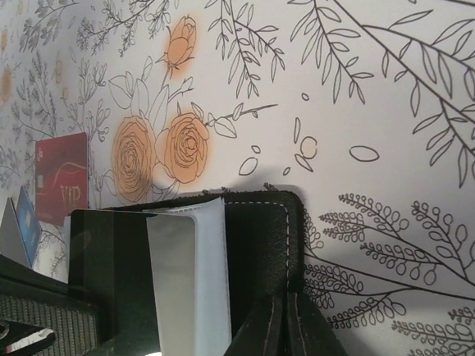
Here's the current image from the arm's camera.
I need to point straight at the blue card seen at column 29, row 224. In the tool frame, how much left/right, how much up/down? Left 18.9 cm / down 5.9 cm
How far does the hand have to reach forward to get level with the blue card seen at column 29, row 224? 13.9 cm
